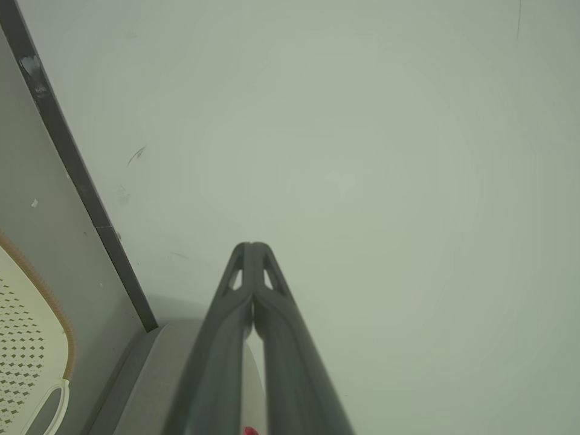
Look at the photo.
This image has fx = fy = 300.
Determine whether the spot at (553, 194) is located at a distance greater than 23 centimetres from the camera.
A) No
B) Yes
B
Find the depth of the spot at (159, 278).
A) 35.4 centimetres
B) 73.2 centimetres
B
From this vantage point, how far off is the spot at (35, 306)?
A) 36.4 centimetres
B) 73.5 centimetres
A
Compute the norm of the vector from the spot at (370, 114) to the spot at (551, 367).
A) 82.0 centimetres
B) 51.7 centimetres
A
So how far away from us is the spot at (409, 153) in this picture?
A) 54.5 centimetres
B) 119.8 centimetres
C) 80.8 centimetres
A
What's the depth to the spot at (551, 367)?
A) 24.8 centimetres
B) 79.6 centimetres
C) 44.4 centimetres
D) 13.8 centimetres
B
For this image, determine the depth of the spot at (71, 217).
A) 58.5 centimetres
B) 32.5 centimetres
A
